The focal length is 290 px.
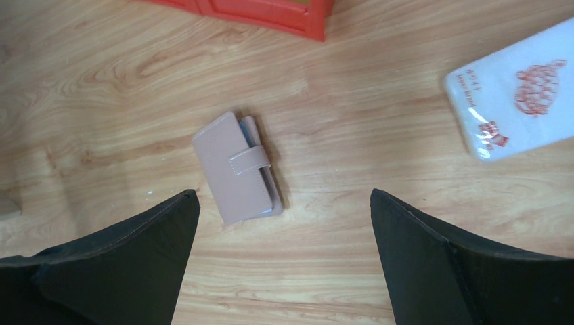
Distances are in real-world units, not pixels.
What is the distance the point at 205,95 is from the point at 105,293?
0.270m

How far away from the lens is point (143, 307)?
0.092 metres

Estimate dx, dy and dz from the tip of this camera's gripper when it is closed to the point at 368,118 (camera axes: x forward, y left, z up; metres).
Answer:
(0.105, -0.080, 0.055)

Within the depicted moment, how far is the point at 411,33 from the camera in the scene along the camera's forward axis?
0.231m

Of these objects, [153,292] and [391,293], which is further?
[391,293]

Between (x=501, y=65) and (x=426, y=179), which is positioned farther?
(x=426, y=179)

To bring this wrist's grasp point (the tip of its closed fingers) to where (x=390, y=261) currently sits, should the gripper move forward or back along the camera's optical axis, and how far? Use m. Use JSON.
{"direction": "back", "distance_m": 0.031}

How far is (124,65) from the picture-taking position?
357 mm

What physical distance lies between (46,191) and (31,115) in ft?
0.410

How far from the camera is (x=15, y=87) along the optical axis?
457mm

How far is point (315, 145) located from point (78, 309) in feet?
0.762

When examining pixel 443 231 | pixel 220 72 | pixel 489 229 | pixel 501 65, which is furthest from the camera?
pixel 220 72

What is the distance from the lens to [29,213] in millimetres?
506

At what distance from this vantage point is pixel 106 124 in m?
0.389

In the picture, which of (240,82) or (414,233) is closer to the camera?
(414,233)

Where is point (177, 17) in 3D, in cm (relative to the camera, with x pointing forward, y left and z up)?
(31.5, 11.6, 15.6)

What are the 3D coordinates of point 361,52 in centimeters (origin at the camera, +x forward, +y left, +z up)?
(24.8, -6.6, 9.3)

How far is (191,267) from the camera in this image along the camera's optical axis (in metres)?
0.372

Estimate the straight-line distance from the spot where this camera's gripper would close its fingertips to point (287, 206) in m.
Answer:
0.155

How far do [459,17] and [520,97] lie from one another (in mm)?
76

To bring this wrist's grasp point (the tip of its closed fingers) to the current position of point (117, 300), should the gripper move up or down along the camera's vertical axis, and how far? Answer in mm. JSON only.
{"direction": "down", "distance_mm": 20}

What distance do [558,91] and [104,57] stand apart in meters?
0.453

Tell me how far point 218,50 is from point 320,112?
12.8cm

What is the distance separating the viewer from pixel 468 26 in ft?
0.705

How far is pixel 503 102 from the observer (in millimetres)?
191

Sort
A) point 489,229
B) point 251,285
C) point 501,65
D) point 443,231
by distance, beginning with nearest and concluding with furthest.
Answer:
point 443,231 → point 501,65 → point 489,229 → point 251,285

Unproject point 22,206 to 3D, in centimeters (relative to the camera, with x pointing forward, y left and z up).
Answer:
(51.0, 46.4, -8.0)
